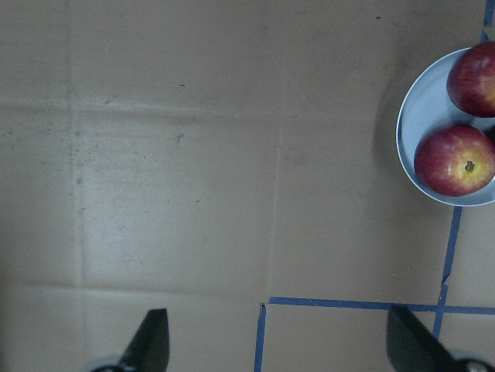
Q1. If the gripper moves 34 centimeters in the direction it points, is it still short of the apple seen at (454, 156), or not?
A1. No

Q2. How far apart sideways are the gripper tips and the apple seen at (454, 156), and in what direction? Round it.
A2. Right by 20 centimeters

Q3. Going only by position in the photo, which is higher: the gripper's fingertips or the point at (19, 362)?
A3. The gripper's fingertips

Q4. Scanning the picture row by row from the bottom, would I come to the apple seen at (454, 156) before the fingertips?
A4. No

